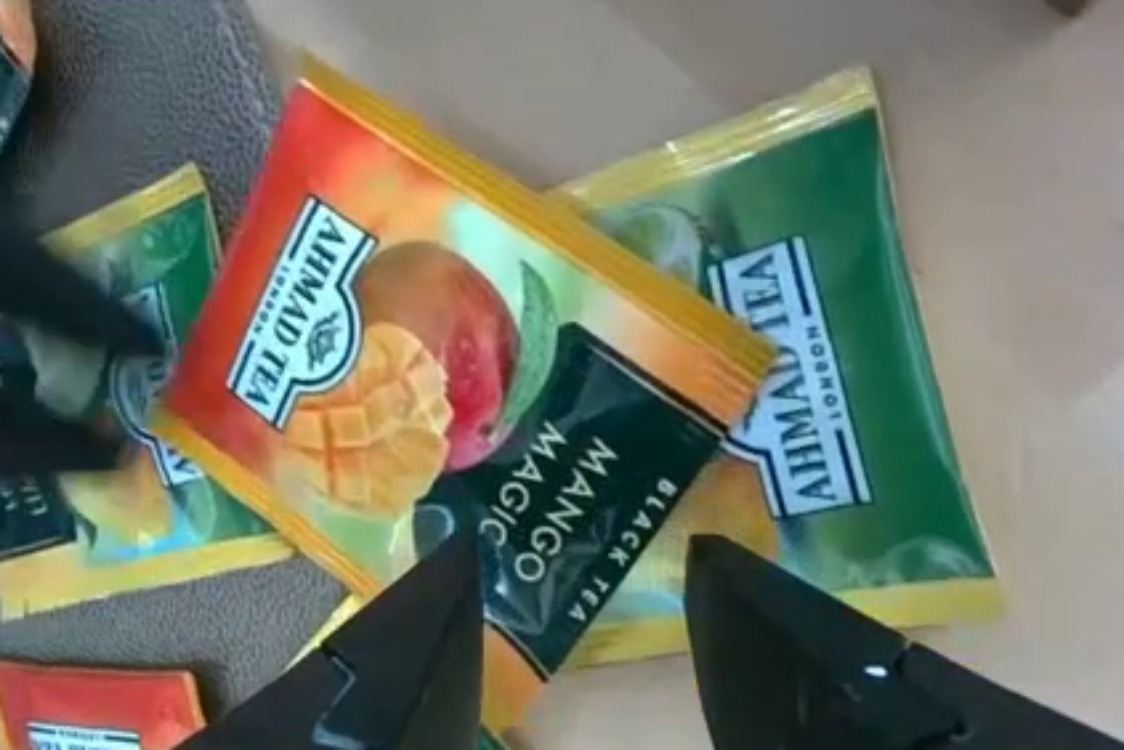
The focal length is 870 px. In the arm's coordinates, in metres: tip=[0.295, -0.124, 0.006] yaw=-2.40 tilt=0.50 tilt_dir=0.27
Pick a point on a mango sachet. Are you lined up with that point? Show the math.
Mango sachet: pixel (442, 360)
Where the gripper would land: (618, 573)
Gap right in the image ~ -0.025 m
Gap up in the image ~ 0.027 m
Image right, in the arm's axes = (cos(yaw), sin(yaw)) = (cos(-2.40), sin(-2.40)) = (-0.737, -0.675)
Image up, in the arm's axes = (-sin(yaw), cos(yaw)) = (0.675, -0.737)
Move = gap right * image right + gap up * image up = -0.025 * (-0.737, -0.675) + 0.027 * (0.675, -0.737) = (0.037, -0.003) m
New position = tip + move = (0.295, -0.124) + (0.037, -0.003) = (0.332, -0.127) m
Distance to move = sqrt(0.037**2 + (-0.003)**2) = 0.037 m
Lined up (within 0.02 m)? 0.037 >= 0.02, so no
